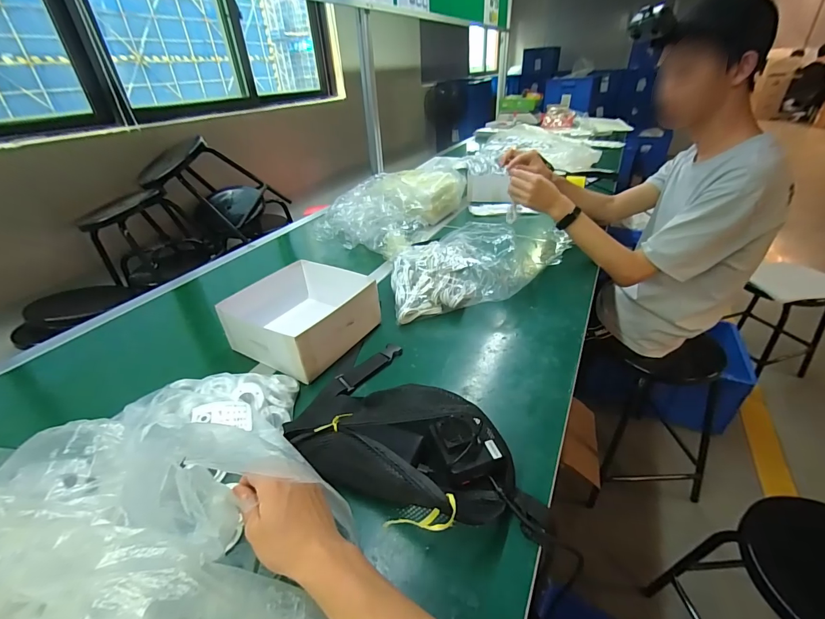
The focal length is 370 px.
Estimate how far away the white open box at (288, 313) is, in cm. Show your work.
Edge pixels: (235, 351), (374, 278)
Real size: about 28.7 cm
Size in pixels = sqrt((374 - 235)^2 + (351 - 278)^2) = 157 px
Distance = focal length * real size / size in pixels = 370 * 28.7 / 157 = 67.6 cm
